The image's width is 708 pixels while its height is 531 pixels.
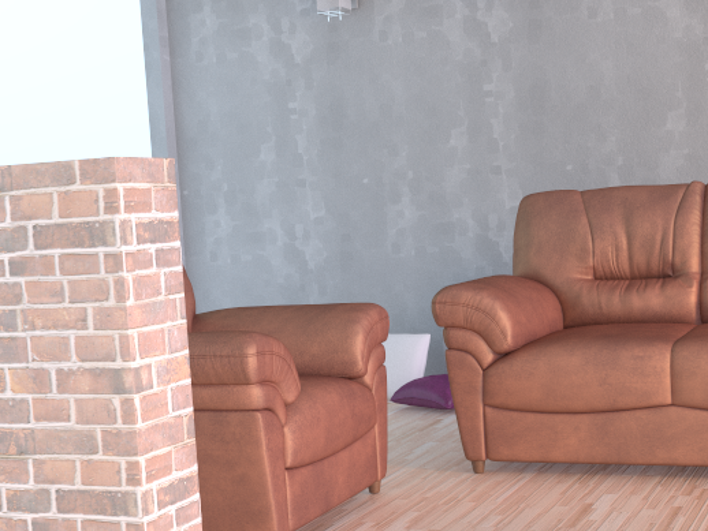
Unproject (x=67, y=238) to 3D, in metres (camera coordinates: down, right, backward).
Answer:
(-0.05, -0.55, -2.38)

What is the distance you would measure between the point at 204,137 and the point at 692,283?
3.02 meters

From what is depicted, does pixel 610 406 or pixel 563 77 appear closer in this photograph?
pixel 610 406

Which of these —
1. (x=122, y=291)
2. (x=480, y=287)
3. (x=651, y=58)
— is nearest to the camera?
(x=122, y=291)

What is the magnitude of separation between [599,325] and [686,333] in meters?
0.42

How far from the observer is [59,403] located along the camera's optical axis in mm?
2419

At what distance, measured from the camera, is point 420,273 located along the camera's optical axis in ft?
19.7

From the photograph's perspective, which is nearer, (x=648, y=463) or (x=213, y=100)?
(x=648, y=463)

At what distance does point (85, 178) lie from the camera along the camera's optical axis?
92.8 inches

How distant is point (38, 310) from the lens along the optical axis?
242 centimetres

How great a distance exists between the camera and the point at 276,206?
633 cm

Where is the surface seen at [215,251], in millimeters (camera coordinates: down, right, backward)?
(-70, -731, -6506)

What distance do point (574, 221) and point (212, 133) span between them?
2.47 meters

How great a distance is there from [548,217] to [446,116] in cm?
135

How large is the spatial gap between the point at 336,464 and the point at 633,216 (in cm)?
165

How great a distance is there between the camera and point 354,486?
12.2 ft

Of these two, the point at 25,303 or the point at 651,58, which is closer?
the point at 25,303

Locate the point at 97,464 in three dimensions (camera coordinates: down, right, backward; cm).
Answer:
(39, -50, -239)

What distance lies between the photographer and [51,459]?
8.00 feet

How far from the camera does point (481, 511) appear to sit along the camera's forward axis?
11.9 ft

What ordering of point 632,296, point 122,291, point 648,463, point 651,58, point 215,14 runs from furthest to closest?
point 215,14 > point 651,58 > point 632,296 > point 648,463 > point 122,291

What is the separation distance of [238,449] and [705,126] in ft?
10.1

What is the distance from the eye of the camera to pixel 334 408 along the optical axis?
3.56m
